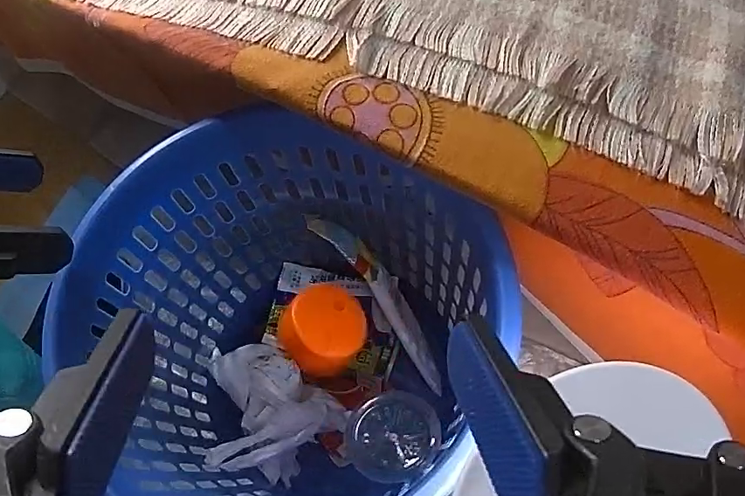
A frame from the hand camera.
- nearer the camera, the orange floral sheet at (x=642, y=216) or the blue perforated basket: The orange floral sheet
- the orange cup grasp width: 62mm
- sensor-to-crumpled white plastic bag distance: 392mm
